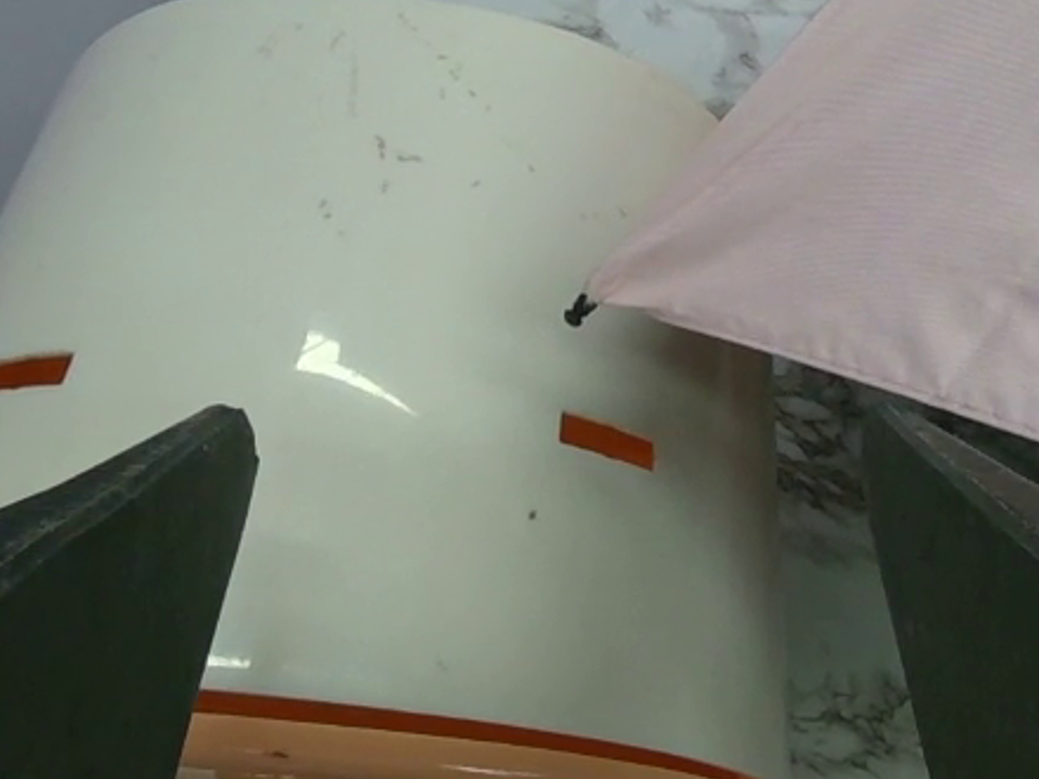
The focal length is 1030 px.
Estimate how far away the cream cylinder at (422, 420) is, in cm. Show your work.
True size ≈ 20.2 cm
Endpoints: (5, 210), (779, 601)
Size in the image = √((779 − 5)² + (601 − 210)²) = 867 px
Depth = focal length × true size / size in the image = 1030 × 20.2 / 867 = 24.0 cm
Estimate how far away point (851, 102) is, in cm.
16.0
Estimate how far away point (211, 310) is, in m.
0.197
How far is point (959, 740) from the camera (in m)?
0.110
